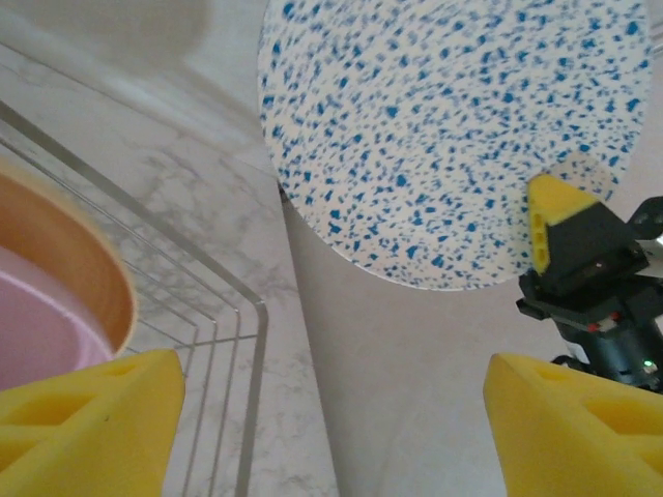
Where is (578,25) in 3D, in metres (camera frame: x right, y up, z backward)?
(0.153, 0.136, -0.247)

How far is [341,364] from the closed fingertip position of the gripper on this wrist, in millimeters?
673

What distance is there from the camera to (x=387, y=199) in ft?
0.878

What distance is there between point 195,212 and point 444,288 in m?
0.396

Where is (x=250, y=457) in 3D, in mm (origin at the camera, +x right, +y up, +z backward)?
(-71, -186, -356)

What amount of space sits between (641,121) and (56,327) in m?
0.370

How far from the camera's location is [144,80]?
46.6 centimetres

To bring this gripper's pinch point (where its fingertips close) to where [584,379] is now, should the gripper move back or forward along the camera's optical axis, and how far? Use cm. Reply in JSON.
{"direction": "back", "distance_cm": 1.9}

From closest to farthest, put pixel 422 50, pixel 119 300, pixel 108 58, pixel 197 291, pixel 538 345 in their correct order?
pixel 119 300
pixel 422 50
pixel 108 58
pixel 197 291
pixel 538 345

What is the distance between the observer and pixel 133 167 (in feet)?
1.578

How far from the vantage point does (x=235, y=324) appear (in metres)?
0.565

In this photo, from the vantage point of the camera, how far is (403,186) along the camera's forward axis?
0.879 ft

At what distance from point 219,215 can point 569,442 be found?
22.94 inches

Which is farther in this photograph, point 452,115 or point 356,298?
point 356,298

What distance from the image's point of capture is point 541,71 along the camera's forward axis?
0.845 feet

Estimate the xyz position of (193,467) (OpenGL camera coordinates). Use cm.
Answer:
(-14.7, -23.7, -43.1)

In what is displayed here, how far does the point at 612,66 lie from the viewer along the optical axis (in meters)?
0.257

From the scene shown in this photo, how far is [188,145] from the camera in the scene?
587mm

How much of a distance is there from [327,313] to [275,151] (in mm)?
563

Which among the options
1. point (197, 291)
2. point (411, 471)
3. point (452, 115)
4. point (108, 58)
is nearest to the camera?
point (452, 115)

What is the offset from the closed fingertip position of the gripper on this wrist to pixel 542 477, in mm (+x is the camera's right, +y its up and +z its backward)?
(36, -11, 25)

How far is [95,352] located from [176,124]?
0.430m

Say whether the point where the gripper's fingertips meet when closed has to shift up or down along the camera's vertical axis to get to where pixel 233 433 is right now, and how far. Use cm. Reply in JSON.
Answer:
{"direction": "down", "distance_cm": 20.2}

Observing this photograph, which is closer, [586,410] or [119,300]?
[586,410]

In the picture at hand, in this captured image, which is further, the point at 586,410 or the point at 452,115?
the point at 452,115

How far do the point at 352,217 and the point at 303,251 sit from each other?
21.91 inches

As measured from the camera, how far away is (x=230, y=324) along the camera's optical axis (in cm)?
55.5
